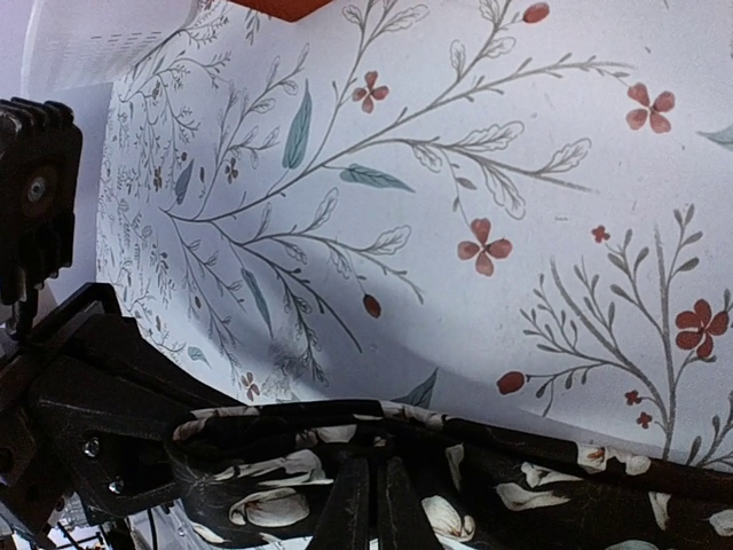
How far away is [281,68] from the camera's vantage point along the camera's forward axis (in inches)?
5.75

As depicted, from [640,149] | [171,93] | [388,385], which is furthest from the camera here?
[171,93]

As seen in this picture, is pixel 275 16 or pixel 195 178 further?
pixel 195 178

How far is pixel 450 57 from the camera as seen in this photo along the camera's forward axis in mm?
98

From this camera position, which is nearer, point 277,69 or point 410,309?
point 410,309

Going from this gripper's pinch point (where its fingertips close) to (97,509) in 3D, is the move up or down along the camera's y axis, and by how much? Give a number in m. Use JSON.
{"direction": "down", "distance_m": 0.038}

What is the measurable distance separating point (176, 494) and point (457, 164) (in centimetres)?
14.3

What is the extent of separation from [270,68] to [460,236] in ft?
0.377

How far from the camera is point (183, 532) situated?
300mm

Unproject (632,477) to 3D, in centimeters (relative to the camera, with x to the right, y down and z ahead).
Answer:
(6.2, 4.8, 6.8)

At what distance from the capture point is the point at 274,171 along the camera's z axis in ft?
0.497

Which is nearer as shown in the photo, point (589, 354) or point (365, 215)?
point (589, 354)

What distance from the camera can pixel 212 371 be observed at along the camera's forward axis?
0.205 metres

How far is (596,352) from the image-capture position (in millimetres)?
80

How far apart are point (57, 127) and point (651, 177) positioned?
0.145 metres

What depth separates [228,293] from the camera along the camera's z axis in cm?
18.3

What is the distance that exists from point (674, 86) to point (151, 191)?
0.976 ft

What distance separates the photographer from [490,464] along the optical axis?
0.293 feet

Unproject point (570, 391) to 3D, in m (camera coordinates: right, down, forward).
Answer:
(0.050, 0.029, 0.084)

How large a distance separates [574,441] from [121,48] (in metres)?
0.327

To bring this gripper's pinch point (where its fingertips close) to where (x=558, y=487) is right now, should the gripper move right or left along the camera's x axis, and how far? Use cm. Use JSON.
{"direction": "right", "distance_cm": 4.5}

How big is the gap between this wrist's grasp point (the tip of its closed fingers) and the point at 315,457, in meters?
0.016

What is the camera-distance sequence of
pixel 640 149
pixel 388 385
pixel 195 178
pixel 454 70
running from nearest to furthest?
pixel 640 149 → pixel 454 70 → pixel 388 385 → pixel 195 178

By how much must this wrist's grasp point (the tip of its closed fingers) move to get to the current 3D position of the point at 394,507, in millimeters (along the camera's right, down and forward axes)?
(4, -6, -25)

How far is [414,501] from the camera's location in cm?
7.0

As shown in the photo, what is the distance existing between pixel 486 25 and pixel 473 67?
1.3 cm

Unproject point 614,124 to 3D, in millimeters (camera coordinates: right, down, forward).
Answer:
(56, -34, 72)
